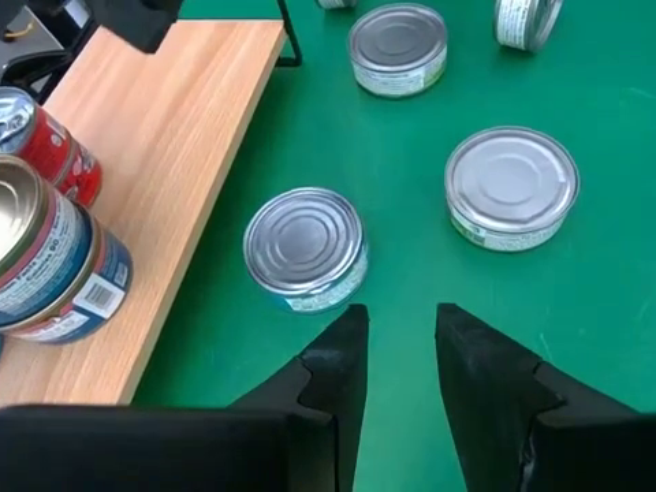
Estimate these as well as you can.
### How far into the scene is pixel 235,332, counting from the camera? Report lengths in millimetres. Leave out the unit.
308

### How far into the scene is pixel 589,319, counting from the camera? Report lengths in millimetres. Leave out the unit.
261

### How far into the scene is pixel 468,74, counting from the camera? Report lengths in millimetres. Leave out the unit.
378

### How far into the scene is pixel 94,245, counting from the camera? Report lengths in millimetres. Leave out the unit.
263

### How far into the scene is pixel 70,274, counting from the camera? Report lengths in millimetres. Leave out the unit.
246

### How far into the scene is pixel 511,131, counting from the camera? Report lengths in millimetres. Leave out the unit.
298

